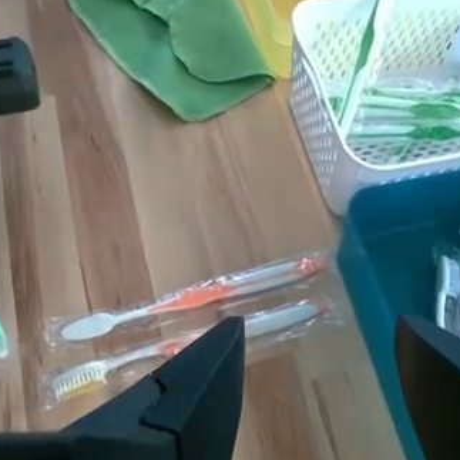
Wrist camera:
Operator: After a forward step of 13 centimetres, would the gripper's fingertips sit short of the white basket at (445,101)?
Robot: yes
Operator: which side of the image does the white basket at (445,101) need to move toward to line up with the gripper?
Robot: left
